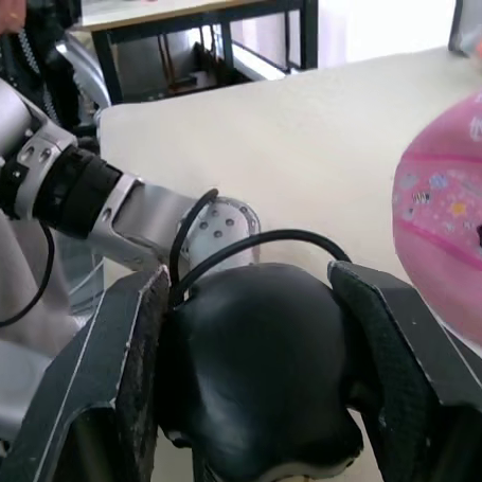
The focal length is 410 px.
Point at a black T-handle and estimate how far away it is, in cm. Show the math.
Location: (255, 382)
Edge pixels: (160, 385), (354, 374)
Size in the image = sqrt((354 - 160)**2 + (385 - 374)**2) = 194 px
Actual size ~ 3.6 cm
Depth = focal length * actual size / size in the image = 410 * 3.6 / 194 = 7.6 cm
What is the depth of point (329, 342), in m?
0.074
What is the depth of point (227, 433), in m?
0.069
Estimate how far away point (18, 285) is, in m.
0.802
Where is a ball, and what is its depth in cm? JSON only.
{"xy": [472, 191], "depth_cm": 21.9}
